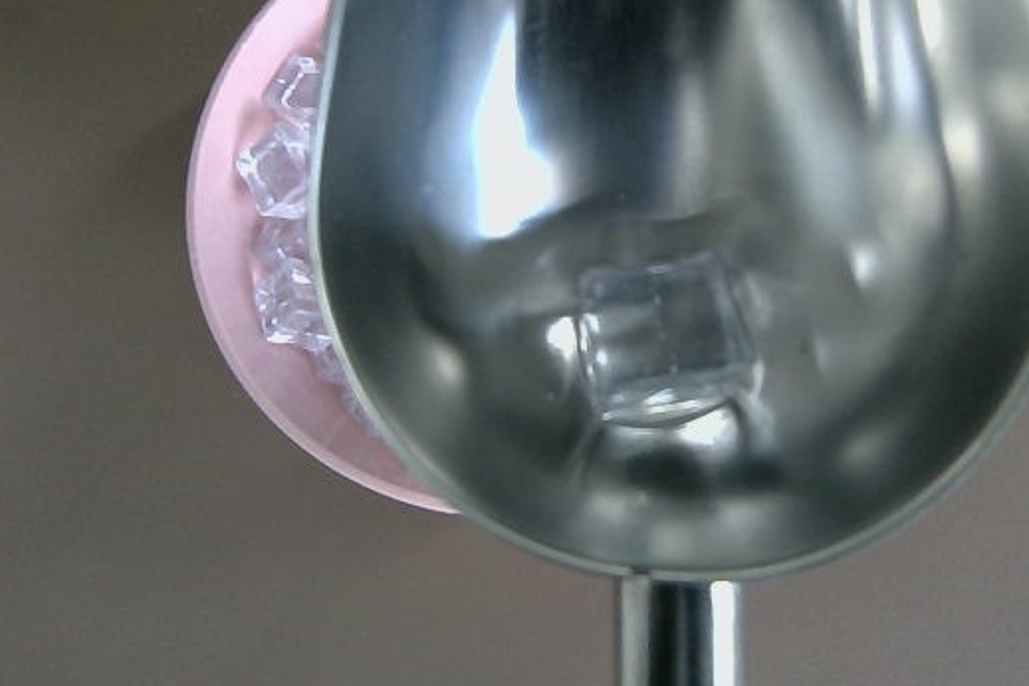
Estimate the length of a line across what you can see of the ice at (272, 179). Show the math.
Actual span ≈ 2.8 cm
Endpoints: (272, 129), (272, 215)
Span in the image = 215 - 129 = 86 px
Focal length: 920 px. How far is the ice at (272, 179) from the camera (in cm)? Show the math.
Distance = focal length · actual span / span in the image = 920 · 2.8 / 86 = 30.0 cm
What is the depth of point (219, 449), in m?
0.353
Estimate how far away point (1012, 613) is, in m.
0.341
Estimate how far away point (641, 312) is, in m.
0.137
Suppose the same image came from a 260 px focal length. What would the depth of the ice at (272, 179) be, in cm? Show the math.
Distance = focal length · actual span / span in the image = 260 · 2.8 / 86 = 8.5 cm
